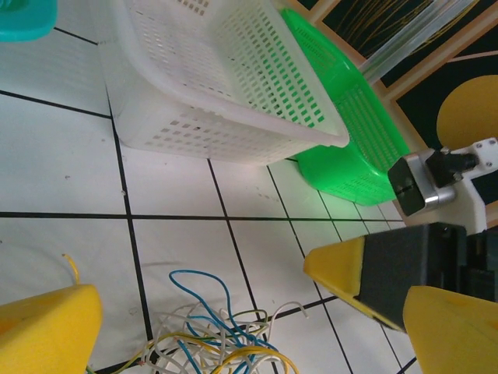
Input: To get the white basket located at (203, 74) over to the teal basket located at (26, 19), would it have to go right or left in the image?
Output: left
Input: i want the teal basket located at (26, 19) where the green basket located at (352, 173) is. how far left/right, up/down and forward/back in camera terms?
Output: 9.1 in right, 2.2 in down, 10.3 in forward
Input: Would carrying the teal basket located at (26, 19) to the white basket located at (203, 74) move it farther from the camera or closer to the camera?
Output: farther
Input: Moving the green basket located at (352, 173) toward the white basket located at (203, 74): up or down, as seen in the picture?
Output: up
